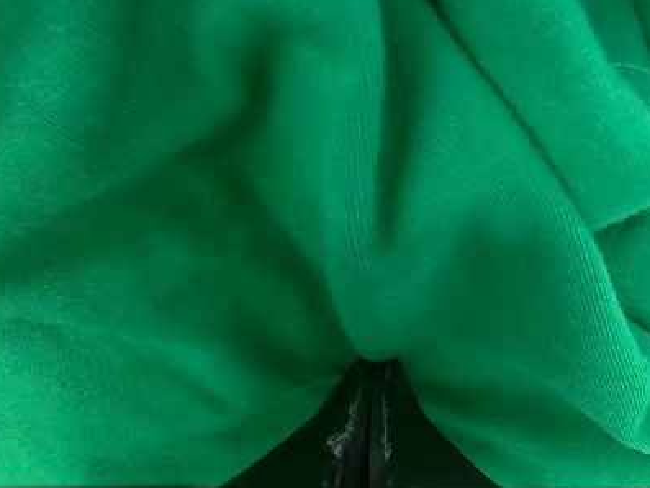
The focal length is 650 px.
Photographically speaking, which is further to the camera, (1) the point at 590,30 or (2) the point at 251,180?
(2) the point at 251,180

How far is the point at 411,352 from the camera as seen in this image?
120mm

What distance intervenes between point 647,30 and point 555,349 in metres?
0.05

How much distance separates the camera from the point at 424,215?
4.00 inches

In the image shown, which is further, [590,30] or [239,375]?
[239,375]

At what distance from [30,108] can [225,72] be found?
0.03m

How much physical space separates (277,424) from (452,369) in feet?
0.12

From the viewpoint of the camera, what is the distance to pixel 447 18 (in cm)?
9.4

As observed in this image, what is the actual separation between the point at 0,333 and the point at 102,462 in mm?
32

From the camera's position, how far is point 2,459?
0.14 metres

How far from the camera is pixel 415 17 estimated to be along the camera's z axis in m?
0.09

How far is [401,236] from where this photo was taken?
10.4 cm

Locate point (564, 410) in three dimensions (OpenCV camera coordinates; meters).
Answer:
(0.045, 0.031, 0.115)

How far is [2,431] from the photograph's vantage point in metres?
0.13

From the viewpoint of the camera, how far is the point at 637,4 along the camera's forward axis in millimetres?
92

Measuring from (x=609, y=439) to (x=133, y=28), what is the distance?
0.11m

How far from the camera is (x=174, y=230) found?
11.5cm

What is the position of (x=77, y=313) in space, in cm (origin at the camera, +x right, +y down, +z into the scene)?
(-4.3, 1.2, 11.7)

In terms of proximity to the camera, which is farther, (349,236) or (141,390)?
(141,390)

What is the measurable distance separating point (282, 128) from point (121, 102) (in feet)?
0.08

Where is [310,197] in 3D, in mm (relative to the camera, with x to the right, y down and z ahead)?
(-2, -7, 108)
